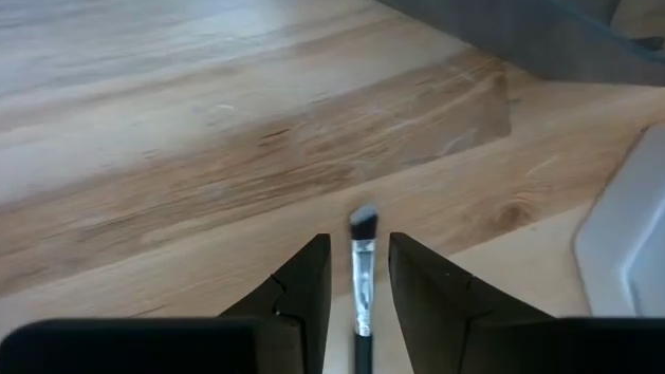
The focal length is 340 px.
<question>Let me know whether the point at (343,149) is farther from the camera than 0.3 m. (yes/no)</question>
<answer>No</answer>
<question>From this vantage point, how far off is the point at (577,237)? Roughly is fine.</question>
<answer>16 cm</answer>
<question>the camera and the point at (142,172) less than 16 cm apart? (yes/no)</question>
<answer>Yes</answer>
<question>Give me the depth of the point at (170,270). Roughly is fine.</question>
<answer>12 cm</answer>
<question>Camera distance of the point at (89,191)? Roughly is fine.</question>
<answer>11 cm</answer>
